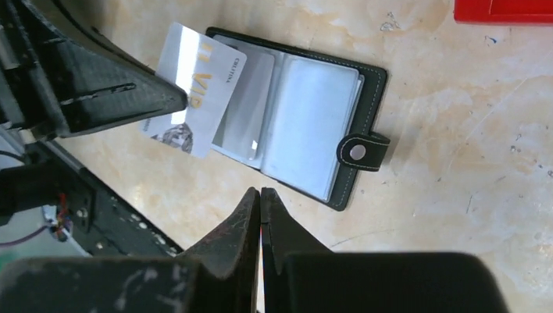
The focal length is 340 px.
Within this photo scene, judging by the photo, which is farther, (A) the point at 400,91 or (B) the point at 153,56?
(B) the point at 153,56

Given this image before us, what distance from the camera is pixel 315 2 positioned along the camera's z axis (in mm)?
234

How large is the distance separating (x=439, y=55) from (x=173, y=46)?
0.170 m

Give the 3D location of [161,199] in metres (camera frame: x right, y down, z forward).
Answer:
(-0.127, 0.047, 0.372)

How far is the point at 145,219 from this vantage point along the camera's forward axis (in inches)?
15.67

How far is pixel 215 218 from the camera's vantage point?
1.078ft

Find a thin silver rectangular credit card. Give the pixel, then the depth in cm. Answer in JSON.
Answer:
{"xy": [205, 74], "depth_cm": 23.0}

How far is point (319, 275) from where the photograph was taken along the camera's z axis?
0.033m

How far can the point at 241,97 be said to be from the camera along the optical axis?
0.270m

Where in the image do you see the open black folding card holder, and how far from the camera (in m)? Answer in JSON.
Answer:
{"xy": [372, 88], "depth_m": 0.218}

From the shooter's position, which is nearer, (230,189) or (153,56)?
(230,189)

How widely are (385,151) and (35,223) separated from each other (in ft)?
2.014

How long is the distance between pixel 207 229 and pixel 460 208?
0.744 feet

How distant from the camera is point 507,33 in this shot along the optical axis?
0.179 m

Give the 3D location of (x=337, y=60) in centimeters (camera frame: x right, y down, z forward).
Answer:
(4.1, -6.5, 22.7)

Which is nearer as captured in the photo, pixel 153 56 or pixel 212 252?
pixel 212 252

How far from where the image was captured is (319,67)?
0.759 feet

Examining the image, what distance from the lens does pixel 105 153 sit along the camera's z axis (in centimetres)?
41.8

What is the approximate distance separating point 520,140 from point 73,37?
0.268m
